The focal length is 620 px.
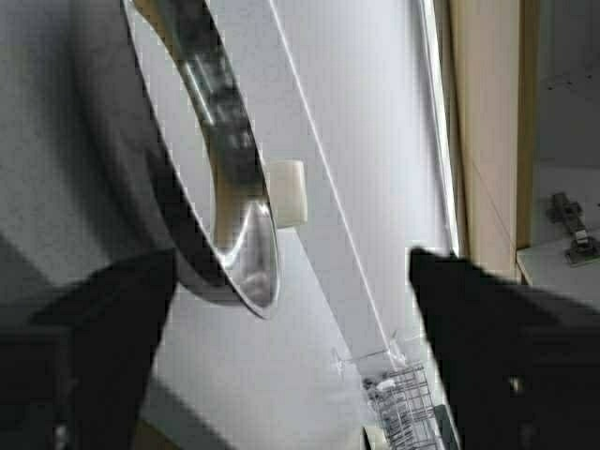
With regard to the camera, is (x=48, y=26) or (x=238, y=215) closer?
(x=48, y=26)

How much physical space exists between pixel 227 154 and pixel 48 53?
25.9 cm

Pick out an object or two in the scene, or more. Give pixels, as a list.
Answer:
- tan panel (487, 141)
- wire rack (403, 412)

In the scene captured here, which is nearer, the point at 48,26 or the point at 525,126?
the point at 48,26

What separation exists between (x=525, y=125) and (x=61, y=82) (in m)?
0.536

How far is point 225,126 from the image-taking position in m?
0.531

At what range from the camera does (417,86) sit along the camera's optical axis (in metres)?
0.915

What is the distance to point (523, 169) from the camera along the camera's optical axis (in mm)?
750

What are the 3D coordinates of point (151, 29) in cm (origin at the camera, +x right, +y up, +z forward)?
(-10.5, 15.1, 44.0)

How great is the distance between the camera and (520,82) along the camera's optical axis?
0.635 metres

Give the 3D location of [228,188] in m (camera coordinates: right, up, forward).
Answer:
(-0.060, 0.044, 0.520)

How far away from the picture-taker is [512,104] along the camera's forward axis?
2.230 ft

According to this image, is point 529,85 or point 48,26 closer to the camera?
point 48,26

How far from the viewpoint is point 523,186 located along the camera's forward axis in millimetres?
775

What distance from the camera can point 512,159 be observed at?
2.462 feet

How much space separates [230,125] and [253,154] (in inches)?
1.30

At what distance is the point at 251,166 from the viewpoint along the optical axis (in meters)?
0.547
